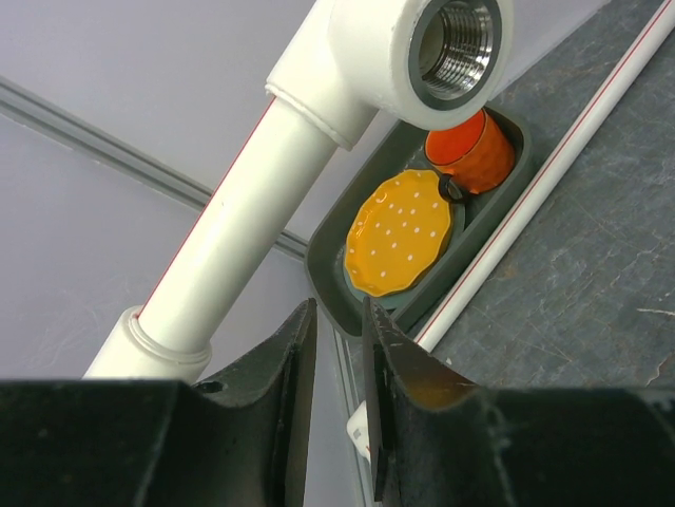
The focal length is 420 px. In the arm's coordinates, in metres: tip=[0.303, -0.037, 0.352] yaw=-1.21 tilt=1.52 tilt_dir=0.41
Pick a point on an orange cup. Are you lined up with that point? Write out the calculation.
Orange cup: at (471, 152)
Going straight down, the gripper lands at: (339, 307)
Error right in the picture ≈ -0.024 m (as if seen from straight overhead; perspective puts the point's pixel right of the landing spot)
Error up in the picture ≈ 0.305 m
Picture right, in the arm's axes = (cos(yaw), sin(yaw)) = (cos(-1.21), sin(-1.21)) = (0.353, -0.936)
Picture up, in the arm's axes = (-sin(yaw), cos(yaw)) = (0.936, 0.353)
Move = error right × picture right + error up × picture up = -0.024 × (0.353, -0.936) + 0.305 × (0.936, 0.353) = (0.277, 0.130) m
Goal = tip + move = (0.303, -0.037) + (0.277, 0.130) = (0.580, 0.093) m
Length of the move = √(0.277² + 0.130²) = 0.306 m
Lined up (within 0.02 m)? 0.306 ≥ 0.02, so no
